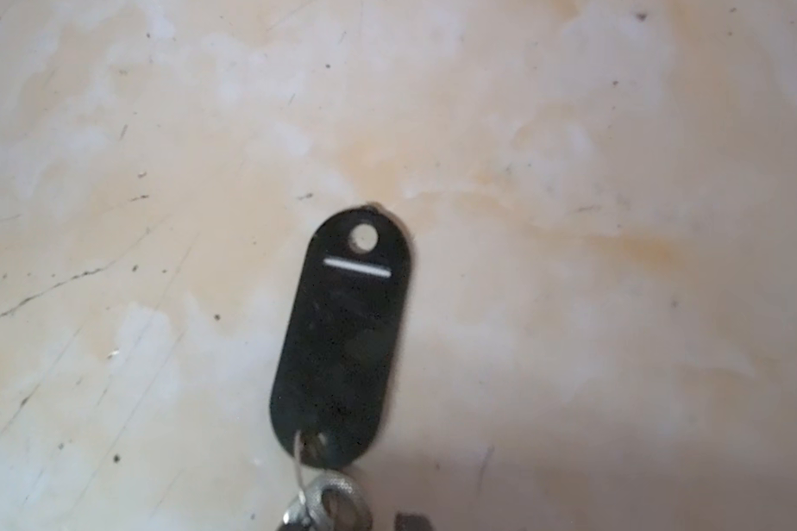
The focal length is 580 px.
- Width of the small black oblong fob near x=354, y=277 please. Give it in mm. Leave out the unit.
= 22
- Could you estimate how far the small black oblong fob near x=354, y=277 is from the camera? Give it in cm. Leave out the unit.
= 11.8
